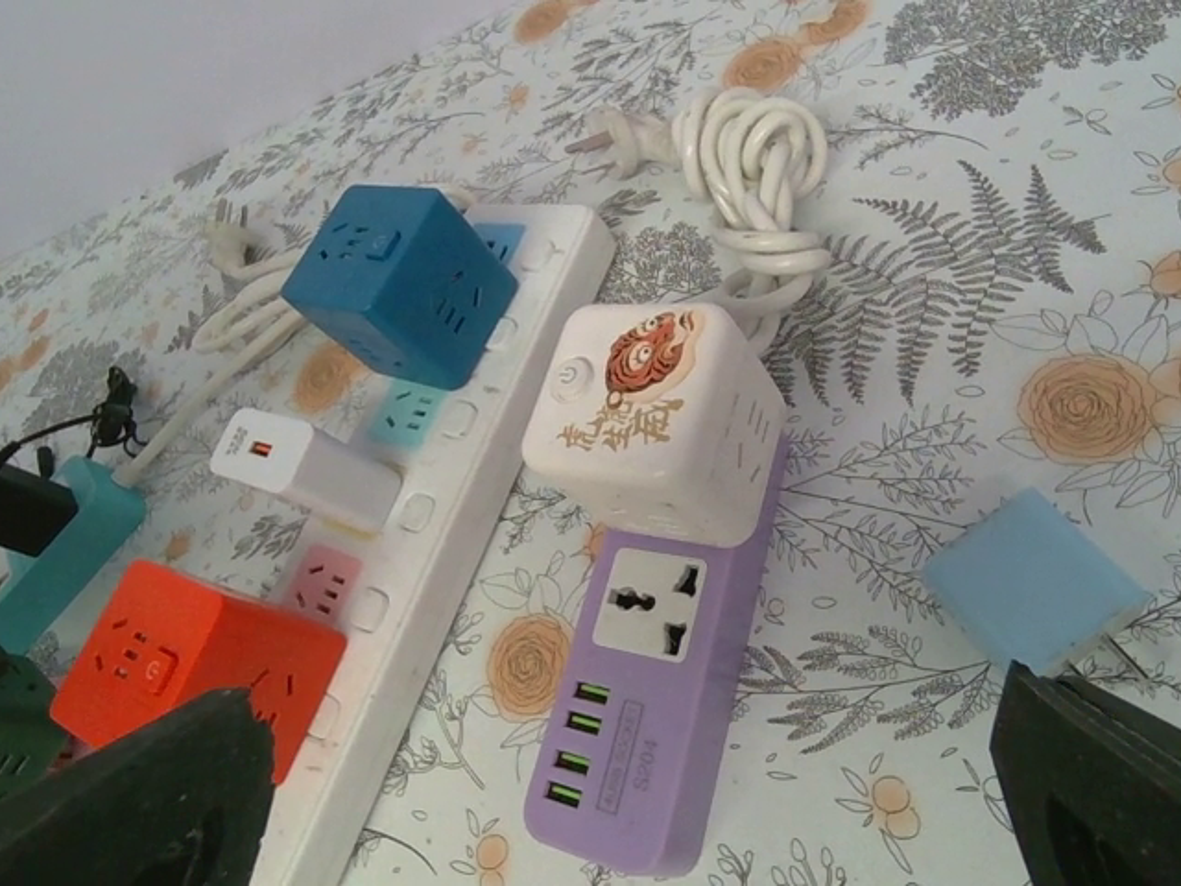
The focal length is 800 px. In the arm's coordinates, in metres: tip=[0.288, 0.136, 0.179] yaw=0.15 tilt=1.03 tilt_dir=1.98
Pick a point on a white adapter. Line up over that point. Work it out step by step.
White adapter: at (279, 453)
Going straight down, the gripper lands at: (884, 840)
Offset right in the image ≈ -0.184 m
Offset up in the image ≈ 0.126 m
Image right, in the arm's axes = (cos(yaw), sin(yaw)) = (cos(0.15), sin(0.15)) = (0.989, 0.149)
Image up, in the arm's axes = (-sin(yaw), cos(yaw)) = (-0.149, 0.989)
Move = offset right × image right + offset up × image up = -0.184 × (0.989, 0.149) + 0.126 × (-0.149, 0.989) = (-0.201, 0.097) m
New position = tip + move = (0.288, 0.136) + (-0.201, 0.097) = (0.087, 0.233) m
Length of the move = √((-0.201)² + 0.097²) = 0.223 m
Lined up already (within 0.02 m)? 0.223 ≥ 0.02, so no
